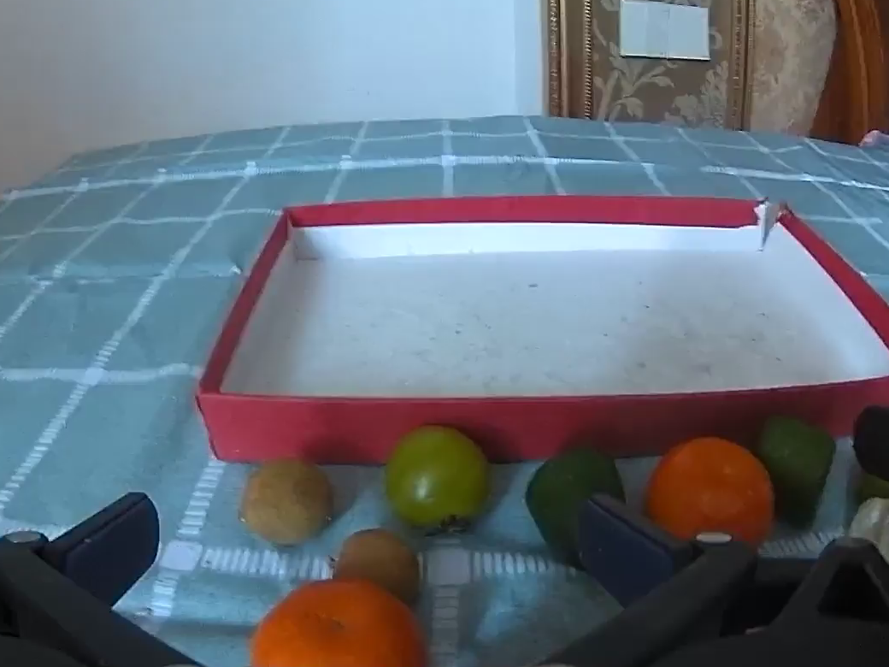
Prompt: Does the green tomato stretch wider than 6 cm? Reply YES or NO.
Response: NO

Prompt: what's the real distance the green tomato seen at (436, 479) to the shallow red box seen at (353, 426)
Round it.
Response: 4 cm

